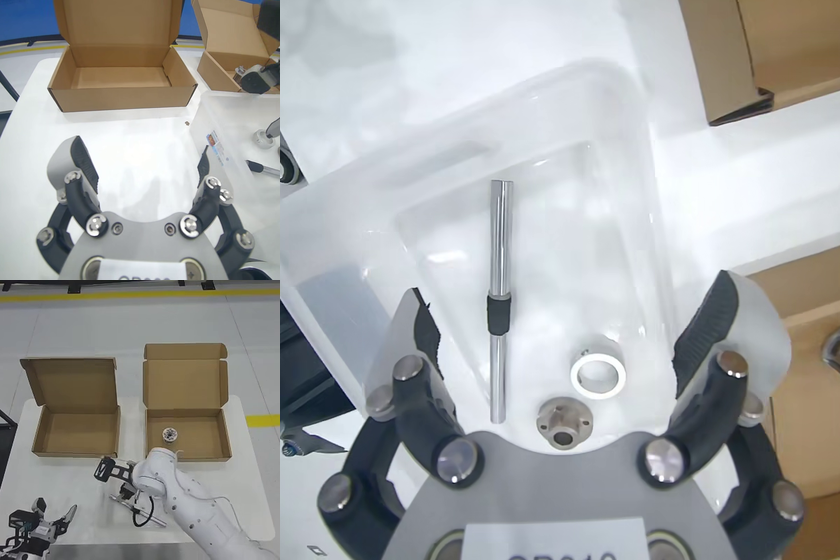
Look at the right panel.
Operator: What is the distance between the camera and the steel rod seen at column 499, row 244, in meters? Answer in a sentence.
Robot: From where the picture was taken, the steel rod seen at column 499, row 244 is about 0.225 m away.
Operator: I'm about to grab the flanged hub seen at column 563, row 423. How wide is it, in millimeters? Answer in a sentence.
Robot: The width of the flanged hub seen at column 563, row 423 is 47 mm.
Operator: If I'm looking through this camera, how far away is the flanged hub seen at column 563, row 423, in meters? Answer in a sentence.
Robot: Looking through the camera, the flanged hub seen at column 563, row 423 is about 0.255 m away.
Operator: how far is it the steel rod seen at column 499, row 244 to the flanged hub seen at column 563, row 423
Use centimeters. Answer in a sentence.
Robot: The straight-line distance between the steel rod seen at column 499, row 244 and the flanged hub seen at column 563, row 423 is 17.6 cm.
